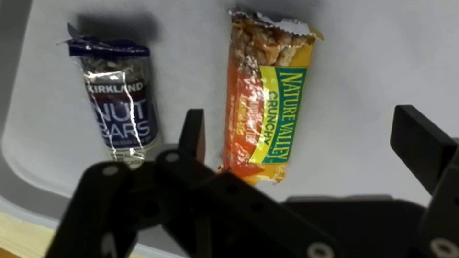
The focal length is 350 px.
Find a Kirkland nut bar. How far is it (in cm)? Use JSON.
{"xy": [117, 100], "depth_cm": 19.5}
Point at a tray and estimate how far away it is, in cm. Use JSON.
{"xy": [368, 32], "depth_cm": 19.4}
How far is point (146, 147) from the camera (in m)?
0.215
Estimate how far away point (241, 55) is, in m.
0.178
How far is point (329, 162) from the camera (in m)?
0.245
